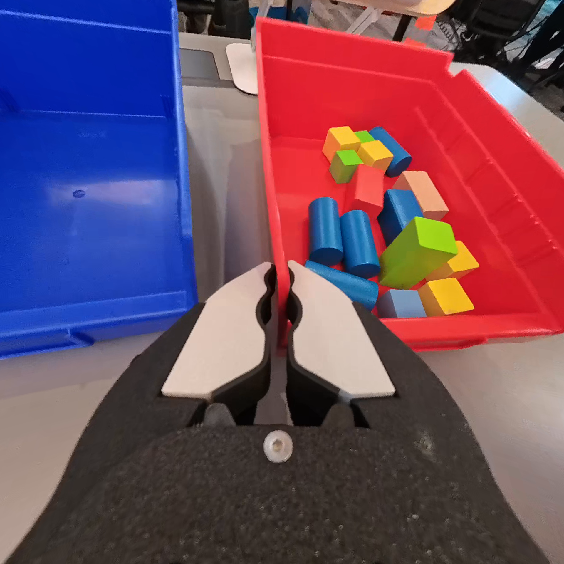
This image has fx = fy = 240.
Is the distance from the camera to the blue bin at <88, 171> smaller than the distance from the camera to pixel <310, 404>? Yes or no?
No.
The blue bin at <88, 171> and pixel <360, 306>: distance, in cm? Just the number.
28.7
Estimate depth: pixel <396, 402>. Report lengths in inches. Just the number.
2.4
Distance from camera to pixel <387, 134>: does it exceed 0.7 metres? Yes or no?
No.
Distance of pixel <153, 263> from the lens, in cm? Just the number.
19.8
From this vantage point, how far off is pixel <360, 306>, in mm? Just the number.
93
